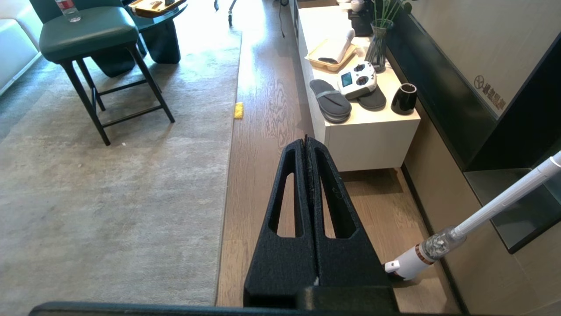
- 3D dist the spot at (x=401, y=55) to the floor located at (x=263, y=132) (m): 0.84
- the spot at (x=132, y=147) to the spot at (x=421, y=155) straight line (m): 1.55
- the floor located at (x=263, y=132) camera range (m): 1.68
